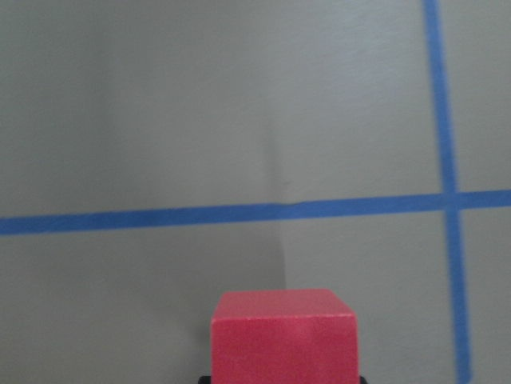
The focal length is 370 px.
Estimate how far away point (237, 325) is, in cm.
13.1
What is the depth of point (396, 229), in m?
0.215
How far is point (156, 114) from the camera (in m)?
0.219
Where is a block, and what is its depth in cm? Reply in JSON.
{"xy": [284, 336], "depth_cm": 13.0}
